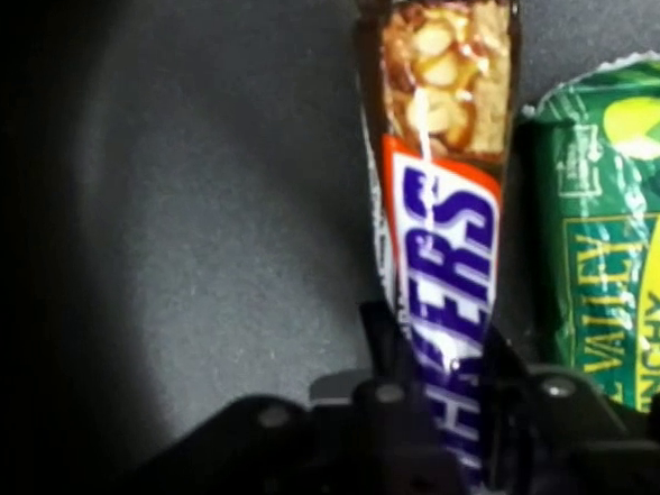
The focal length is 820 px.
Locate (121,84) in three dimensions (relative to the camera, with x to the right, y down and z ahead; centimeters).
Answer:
(-4.8, -3.8, 18.7)

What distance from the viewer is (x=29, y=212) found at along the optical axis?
0.592 feet

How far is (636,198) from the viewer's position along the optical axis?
15.9cm

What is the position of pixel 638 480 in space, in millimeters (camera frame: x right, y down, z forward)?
(36, 28, 99)

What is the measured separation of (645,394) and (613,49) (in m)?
0.074

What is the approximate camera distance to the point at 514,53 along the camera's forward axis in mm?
144

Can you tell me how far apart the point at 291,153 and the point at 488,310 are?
64 mm

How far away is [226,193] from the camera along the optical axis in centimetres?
19.2

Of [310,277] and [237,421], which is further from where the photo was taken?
[310,277]

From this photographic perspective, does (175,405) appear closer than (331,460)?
No

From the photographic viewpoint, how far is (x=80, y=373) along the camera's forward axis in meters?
0.190

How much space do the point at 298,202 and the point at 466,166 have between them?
0.184ft

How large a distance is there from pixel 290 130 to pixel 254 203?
0.019 m

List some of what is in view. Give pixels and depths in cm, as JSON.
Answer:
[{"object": "green Nature Valley bar", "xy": [659, 221], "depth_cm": 15.9}, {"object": "frying pan", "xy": [223, 189], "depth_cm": 19.1}]

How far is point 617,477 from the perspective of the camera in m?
0.100

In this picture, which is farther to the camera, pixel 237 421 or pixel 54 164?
pixel 54 164

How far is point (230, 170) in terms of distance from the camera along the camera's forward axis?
191mm

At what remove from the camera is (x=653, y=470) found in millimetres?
101
